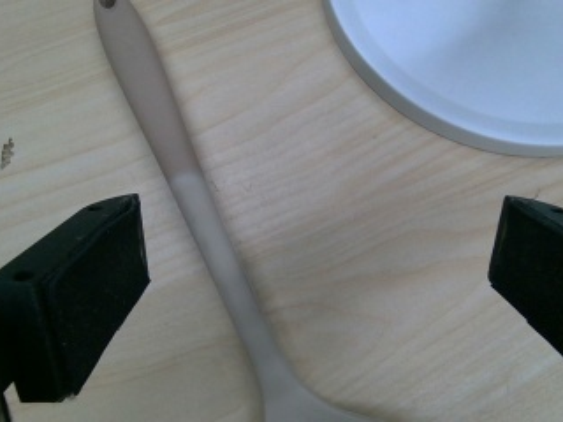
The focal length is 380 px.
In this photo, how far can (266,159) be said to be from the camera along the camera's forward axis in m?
0.186

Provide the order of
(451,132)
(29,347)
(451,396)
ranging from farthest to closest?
(451,132), (451,396), (29,347)

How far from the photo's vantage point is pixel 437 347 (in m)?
0.163

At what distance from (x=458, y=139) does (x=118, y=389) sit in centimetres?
19.2

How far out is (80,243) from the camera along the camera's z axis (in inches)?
2.87

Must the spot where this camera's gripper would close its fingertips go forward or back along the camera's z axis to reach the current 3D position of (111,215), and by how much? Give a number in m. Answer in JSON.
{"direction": "back", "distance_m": 0.027}

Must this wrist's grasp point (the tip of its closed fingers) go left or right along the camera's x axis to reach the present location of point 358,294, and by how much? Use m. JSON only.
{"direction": "right", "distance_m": 0.021}

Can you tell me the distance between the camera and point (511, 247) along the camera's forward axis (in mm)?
88

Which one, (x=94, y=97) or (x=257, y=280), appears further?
(x=94, y=97)

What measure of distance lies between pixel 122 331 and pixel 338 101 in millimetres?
148

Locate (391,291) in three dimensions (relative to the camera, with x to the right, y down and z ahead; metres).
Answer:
(0.049, 0.036, 0.170)

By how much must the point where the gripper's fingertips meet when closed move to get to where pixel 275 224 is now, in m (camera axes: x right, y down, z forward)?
(-0.016, 0.004, 0.067)

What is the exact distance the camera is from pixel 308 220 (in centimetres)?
17.8

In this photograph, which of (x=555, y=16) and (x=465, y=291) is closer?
(x=465, y=291)

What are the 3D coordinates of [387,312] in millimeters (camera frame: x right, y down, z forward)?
(47, 45, 167)

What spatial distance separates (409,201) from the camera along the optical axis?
180 millimetres

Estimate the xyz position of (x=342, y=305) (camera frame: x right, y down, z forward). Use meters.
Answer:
(0.027, 0.042, 0.169)

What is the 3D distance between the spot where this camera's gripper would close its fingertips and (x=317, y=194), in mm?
71

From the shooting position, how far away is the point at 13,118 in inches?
7.57

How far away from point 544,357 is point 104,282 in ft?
0.587

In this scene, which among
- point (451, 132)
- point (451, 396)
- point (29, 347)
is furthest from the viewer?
point (451, 132)

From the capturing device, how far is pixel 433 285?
0.170 meters

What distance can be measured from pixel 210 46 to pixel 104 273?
0.523ft

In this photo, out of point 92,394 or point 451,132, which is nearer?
point 92,394

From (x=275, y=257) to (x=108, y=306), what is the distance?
100 mm

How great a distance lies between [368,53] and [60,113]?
0.157m

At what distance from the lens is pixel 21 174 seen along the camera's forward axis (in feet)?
0.606
